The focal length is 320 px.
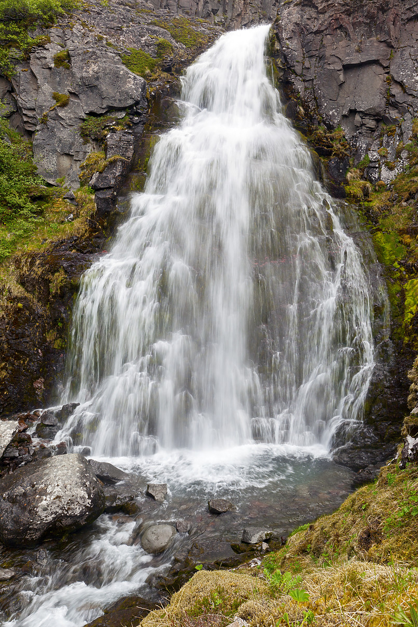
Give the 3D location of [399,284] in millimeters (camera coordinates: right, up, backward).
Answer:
(6330, 969, -10651)

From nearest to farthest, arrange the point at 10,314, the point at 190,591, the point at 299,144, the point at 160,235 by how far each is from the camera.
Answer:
the point at 190,591 → the point at 10,314 → the point at 160,235 → the point at 299,144

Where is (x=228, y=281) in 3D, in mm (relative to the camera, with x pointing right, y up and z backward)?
(714, 1162, -11537)

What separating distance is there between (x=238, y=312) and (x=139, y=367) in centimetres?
382

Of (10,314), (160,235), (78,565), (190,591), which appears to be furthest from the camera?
(160,235)

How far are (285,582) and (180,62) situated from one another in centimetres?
2690

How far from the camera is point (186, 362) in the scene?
10333mm

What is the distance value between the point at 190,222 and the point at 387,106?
1158 cm

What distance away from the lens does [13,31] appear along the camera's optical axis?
54.4 ft

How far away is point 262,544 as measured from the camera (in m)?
5.38

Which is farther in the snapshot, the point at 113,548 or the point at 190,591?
the point at 113,548

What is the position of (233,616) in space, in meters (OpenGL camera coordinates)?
(0.21, -2.56, -2.66)

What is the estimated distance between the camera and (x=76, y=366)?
10386 mm

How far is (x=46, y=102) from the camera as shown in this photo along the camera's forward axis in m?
15.9

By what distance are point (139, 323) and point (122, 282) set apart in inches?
69.1

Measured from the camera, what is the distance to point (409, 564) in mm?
2619

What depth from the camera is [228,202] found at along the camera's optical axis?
13284mm

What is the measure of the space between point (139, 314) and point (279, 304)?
15.9 feet

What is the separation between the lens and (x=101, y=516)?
653 centimetres

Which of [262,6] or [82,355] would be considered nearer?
[82,355]

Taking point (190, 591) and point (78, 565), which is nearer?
point (190, 591)

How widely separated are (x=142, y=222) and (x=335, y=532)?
39.2ft

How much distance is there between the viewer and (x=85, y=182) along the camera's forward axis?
14.6 m
